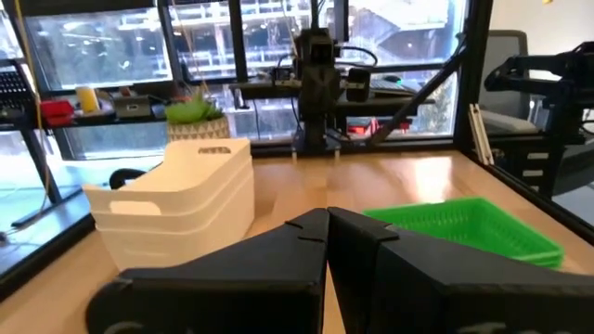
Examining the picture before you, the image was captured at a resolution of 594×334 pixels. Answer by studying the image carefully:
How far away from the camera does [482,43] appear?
65.8 cm

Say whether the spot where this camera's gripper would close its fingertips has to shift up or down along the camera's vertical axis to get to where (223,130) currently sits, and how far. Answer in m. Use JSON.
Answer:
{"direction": "up", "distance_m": 0.108}

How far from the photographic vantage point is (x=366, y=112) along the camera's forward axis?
41.08 inches

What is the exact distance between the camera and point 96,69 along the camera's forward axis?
2.541 meters

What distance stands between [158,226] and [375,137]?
0.589 metres

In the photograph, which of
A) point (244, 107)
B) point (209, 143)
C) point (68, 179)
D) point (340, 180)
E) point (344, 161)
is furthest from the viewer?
point (68, 179)

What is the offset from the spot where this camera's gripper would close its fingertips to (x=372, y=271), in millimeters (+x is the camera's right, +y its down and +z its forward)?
(5, 3, -46)

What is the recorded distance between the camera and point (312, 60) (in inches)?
23.06

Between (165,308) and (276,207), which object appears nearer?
(165,308)

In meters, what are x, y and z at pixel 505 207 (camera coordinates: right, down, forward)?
(0.336, 0.061, 0.486)

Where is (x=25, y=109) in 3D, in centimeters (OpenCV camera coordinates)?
(-136.5, -30.0, 148.0)

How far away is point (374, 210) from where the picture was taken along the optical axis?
357 mm

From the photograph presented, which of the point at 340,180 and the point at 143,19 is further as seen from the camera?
the point at 143,19

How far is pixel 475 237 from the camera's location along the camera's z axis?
1.219 feet

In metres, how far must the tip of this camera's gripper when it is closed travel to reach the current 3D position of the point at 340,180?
0.526

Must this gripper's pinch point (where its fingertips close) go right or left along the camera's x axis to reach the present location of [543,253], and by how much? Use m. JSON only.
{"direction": "right", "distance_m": 0.209}

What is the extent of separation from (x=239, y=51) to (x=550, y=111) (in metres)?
0.906

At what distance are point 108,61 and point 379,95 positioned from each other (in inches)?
97.65

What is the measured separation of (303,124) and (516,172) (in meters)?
0.564

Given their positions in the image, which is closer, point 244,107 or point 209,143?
point 209,143

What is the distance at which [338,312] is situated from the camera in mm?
304

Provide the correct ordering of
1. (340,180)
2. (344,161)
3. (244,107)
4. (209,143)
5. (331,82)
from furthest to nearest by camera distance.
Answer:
(244,107), (344,161), (340,180), (331,82), (209,143)

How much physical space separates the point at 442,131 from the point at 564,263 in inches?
20.14

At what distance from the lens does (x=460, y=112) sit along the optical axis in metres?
0.727

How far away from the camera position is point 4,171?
2.525m

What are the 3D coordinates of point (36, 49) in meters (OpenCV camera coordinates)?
(-2.209, -1.013, 2.499)

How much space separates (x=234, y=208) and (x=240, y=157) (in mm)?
72
